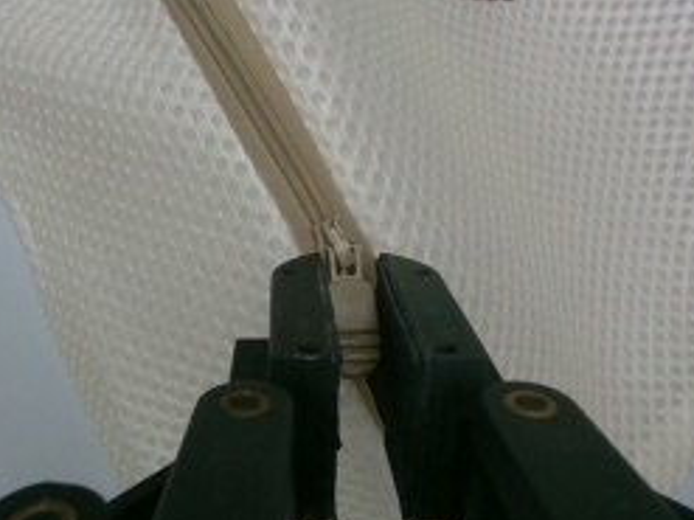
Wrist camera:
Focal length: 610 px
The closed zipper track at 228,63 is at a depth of 0.10 m.
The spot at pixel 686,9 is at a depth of 0.17 m.
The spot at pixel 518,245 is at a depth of 0.14 m.
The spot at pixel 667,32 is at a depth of 0.17 m.
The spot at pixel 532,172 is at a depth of 0.15 m.
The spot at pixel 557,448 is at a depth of 0.06 m.
